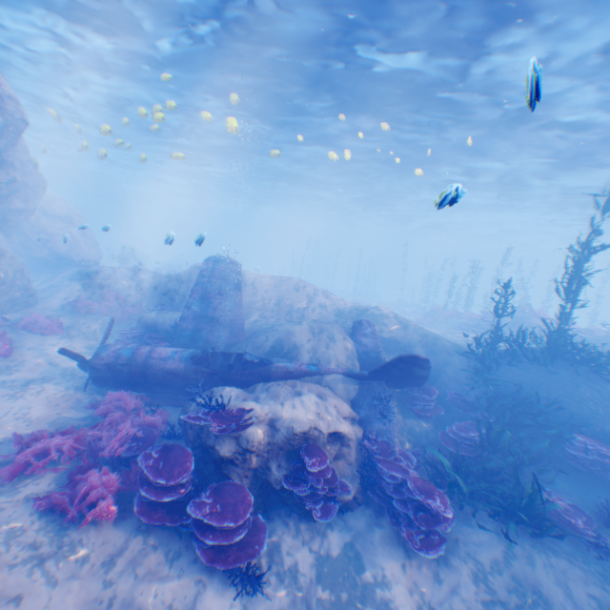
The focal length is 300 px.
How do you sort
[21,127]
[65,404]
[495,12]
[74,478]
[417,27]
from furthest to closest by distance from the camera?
[21,127] → [417,27] → [495,12] → [65,404] → [74,478]

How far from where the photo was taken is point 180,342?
11.4m

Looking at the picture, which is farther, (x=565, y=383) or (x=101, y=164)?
(x=101, y=164)

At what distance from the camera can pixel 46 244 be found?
20.3m

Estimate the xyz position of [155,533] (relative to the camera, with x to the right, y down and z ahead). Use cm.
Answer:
(-288, 440, 588)

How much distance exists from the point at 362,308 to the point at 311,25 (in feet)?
37.2

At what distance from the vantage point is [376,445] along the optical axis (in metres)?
8.16

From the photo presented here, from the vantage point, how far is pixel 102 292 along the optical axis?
16.0 m

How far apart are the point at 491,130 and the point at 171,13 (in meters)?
15.9

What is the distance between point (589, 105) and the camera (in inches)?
518

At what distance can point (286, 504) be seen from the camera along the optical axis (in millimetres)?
6961

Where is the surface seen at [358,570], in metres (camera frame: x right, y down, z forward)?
(1.09, 5.35, 6.15)

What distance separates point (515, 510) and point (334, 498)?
412 centimetres

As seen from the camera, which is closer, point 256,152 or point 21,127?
point 21,127

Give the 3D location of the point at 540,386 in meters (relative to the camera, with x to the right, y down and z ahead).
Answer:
(7.87, 2.72, 10.17)

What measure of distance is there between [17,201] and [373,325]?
1845 cm

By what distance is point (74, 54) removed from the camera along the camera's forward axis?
50.1ft

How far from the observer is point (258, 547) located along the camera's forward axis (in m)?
5.87

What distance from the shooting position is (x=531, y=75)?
3.32 m

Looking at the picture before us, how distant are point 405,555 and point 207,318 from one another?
9.66 m

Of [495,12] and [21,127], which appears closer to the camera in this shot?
[495,12]

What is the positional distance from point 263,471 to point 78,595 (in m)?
3.41

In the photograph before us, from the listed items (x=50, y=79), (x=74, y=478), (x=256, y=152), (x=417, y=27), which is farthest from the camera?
(x=256, y=152)
